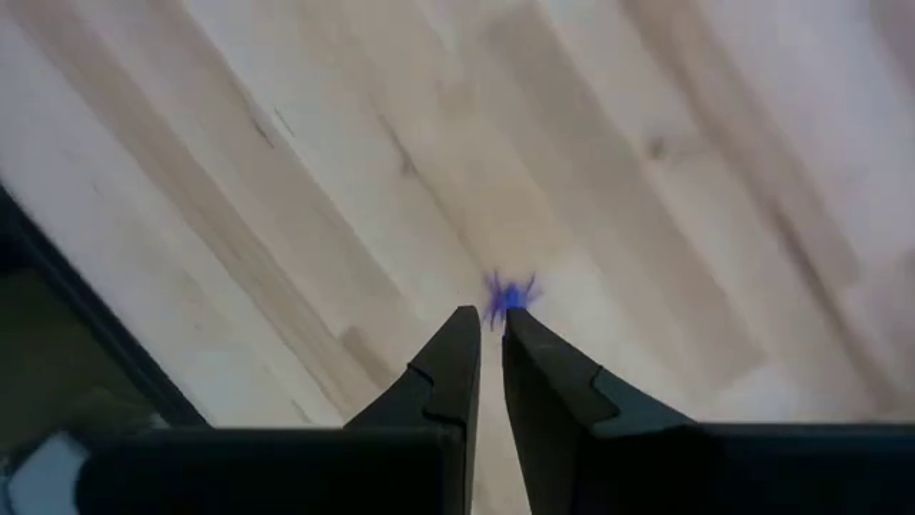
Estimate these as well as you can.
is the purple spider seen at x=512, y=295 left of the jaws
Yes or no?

No

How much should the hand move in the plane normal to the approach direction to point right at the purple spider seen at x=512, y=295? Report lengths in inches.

0.7 right; 1.8 down

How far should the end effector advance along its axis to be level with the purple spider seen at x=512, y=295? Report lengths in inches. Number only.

4.7

